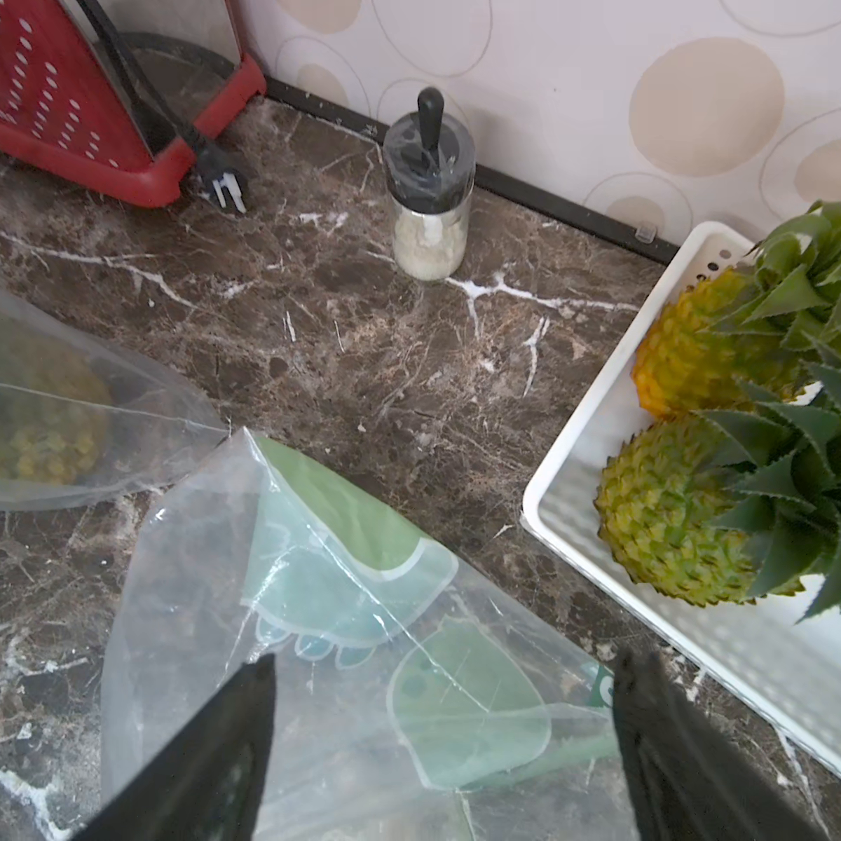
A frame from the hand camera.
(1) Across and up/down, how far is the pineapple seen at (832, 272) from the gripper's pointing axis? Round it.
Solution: Move the gripper 18 centimeters to the right and 5 centimeters up.
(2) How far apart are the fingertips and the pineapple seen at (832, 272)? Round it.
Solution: Something like 25 centimeters.
